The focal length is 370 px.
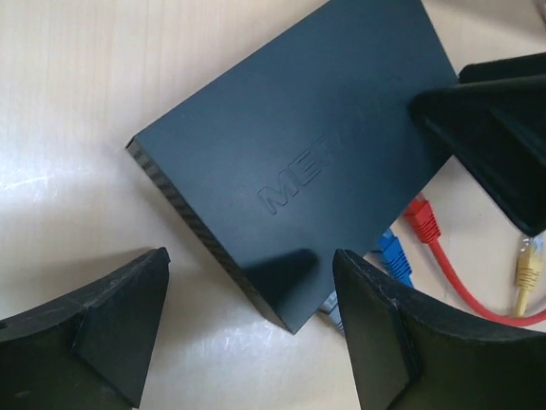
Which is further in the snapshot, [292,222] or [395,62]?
[395,62]

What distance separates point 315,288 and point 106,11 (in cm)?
13.6

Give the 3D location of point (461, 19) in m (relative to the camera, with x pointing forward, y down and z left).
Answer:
(0.241, -0.118, -0.120)

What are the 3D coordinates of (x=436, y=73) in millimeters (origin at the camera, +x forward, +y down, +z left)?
(190, -66, -82)

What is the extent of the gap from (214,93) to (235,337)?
0.104 metres

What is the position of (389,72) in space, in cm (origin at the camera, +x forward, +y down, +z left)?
(17.5, -6.1, -5.4)

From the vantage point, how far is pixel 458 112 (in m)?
0.165

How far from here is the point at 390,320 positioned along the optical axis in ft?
0.282

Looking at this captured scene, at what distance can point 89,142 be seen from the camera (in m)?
0.138

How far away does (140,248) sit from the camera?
0.145 metres

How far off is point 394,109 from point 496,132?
0.043m

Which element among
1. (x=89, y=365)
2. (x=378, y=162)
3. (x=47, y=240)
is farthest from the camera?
(x=378, y=162)

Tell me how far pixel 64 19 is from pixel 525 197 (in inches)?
7.62

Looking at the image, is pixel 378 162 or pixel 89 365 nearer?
pixel 89 365

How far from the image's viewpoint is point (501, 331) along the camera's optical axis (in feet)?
0.223

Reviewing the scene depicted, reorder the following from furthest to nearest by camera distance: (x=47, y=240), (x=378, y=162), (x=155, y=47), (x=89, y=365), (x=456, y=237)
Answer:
(x=456, y=237) > (x=378, y=162) > (x=155, y=47) > (x=47, y=240) > (x=89, y=365)

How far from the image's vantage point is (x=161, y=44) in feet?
0.497

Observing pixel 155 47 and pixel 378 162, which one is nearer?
pixel 155 47

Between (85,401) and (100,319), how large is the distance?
1.9 centimetres

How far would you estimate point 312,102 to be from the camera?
0.154 m

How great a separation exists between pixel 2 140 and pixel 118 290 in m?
0.072

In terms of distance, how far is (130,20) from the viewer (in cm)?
14.6

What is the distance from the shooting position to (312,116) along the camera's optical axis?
0.506 feet
